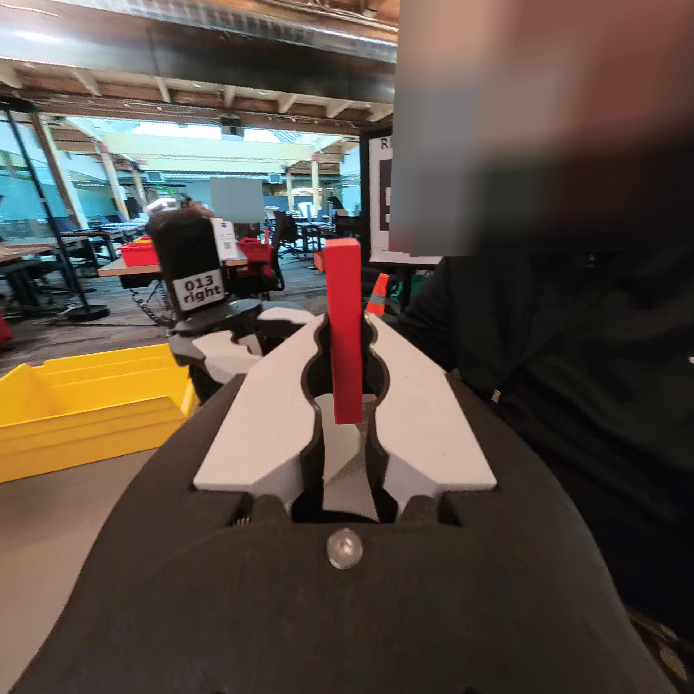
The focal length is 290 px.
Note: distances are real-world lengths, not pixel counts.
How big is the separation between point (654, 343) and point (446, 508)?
299mm

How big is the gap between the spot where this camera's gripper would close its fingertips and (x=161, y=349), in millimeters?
594

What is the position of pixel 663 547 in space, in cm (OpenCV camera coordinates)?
(26.4, 16.7, 24.3)

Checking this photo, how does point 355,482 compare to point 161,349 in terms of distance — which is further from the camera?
point 161,349

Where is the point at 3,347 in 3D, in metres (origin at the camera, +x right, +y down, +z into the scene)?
(-2.995, 0.002, 2.536)

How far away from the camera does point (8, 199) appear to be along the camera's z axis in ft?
14.67

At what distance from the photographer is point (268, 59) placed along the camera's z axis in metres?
3.35

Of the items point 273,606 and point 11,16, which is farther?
point 11,16

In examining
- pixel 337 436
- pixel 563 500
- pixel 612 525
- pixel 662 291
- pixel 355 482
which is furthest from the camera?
pixel 337 436

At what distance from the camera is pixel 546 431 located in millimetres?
299

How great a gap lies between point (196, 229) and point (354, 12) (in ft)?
16.37

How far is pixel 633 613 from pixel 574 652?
38.3 centimetres

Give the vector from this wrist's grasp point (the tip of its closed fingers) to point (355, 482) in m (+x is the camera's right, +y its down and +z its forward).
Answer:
(0.012, 0.207, 0.261)

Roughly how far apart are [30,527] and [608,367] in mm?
677

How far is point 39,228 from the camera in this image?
15.392 ft

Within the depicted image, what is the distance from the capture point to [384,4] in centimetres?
335.4

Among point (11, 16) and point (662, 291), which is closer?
point (662, 291)

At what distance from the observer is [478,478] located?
2.52 inches

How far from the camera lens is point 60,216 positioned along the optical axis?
4799 millimetres

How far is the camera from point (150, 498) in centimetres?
6.0

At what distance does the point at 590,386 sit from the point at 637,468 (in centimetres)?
7.4

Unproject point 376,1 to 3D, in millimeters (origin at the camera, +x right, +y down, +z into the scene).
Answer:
(321, -3809, 3208)

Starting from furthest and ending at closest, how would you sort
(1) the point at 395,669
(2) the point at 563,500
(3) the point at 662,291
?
(3) the point at 662,291 → (2) the point at 563,500 → (1) the point at 395,669

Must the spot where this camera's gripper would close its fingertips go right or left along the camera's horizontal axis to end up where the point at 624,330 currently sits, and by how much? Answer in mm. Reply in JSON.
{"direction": "right", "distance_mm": 248}

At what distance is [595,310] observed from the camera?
0.28 metres

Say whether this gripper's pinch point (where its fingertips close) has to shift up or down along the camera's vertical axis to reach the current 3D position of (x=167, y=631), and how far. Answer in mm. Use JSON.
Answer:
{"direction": "down", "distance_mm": 55}

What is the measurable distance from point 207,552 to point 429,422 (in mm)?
55
